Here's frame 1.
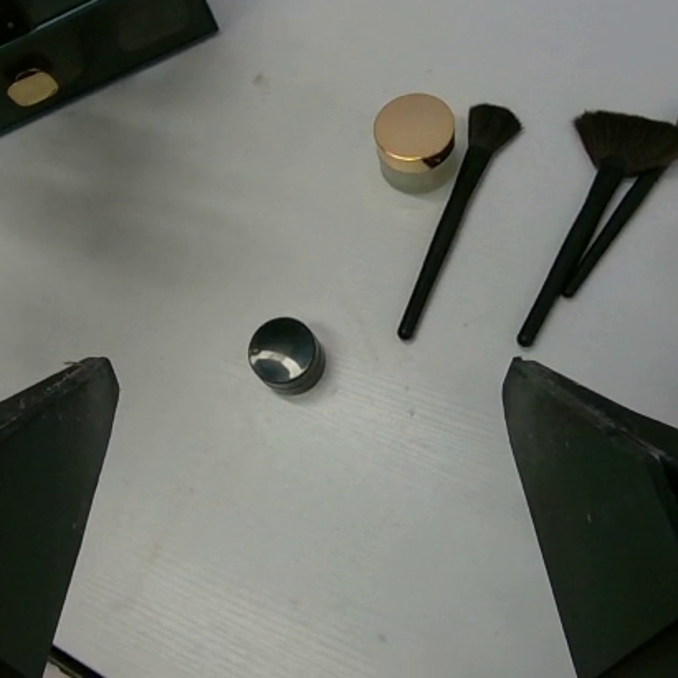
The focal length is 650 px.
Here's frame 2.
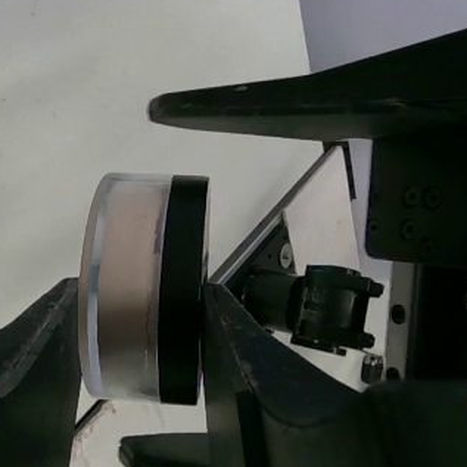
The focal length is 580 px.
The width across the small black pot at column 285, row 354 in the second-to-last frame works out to 5 centimeters.
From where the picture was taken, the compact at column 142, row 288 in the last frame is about 13 centimeters away.
